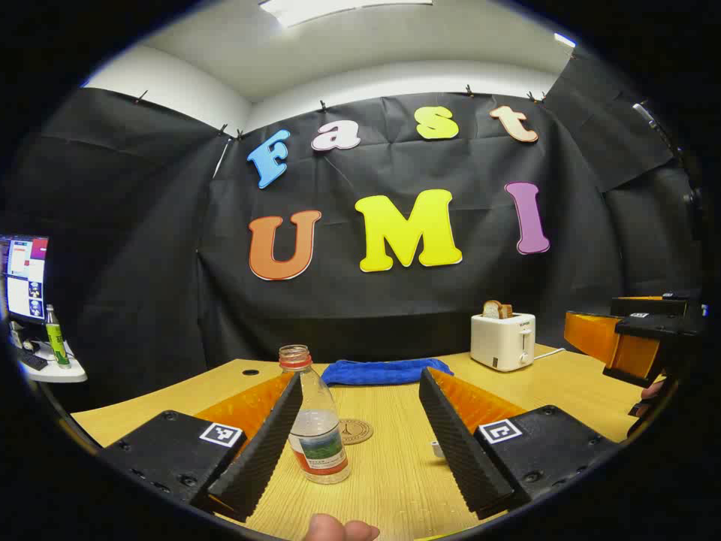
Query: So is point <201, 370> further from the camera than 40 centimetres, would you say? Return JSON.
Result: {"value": true}
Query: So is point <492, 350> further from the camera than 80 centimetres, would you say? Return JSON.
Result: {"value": false}
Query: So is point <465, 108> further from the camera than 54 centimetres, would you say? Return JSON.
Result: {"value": true}
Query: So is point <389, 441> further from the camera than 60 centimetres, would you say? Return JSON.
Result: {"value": false}
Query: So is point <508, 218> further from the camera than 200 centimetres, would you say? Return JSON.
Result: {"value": false}
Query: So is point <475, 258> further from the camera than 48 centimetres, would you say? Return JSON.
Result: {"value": true}
